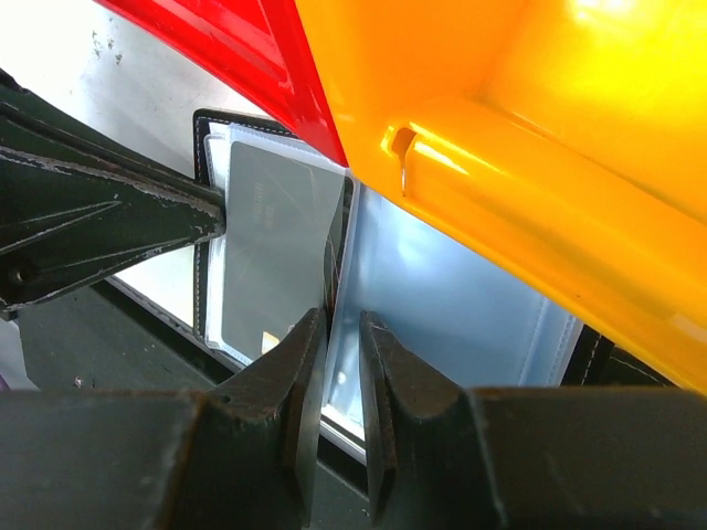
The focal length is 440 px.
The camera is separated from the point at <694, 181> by 0.093 meters.
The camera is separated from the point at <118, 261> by 0.162 meters.
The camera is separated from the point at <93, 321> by 0.271 meters.
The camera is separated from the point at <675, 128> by 0.092 meters.
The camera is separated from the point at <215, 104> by 0.166 meters.
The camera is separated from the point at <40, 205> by 0.144 meters.
